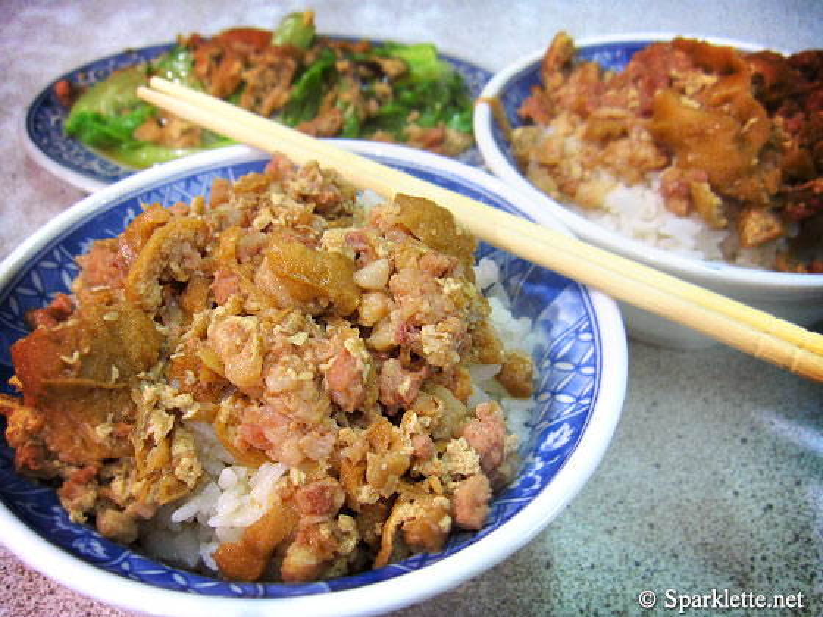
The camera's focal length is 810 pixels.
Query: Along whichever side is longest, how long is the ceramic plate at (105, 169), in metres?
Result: 0.174 metres
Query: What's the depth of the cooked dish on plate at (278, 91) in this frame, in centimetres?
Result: 31.3 centimetres
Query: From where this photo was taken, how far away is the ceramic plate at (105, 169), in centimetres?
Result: 29.1 centimetres
